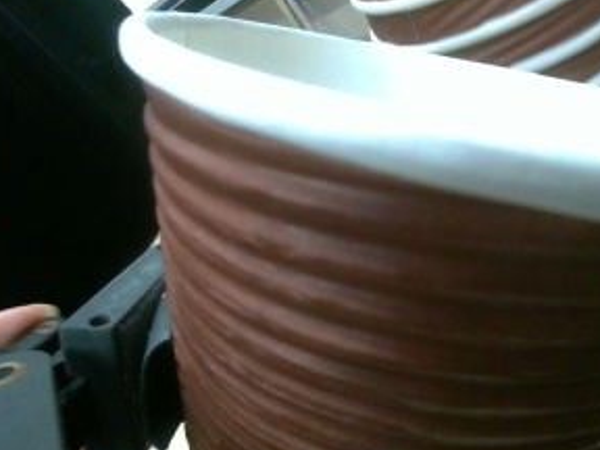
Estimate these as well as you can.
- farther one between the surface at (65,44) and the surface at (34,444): the surface at (65,44)
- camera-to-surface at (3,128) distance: 1.21 meters
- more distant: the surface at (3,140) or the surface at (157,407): the surface at (3,140)
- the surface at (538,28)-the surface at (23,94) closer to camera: the surface at (538,28)
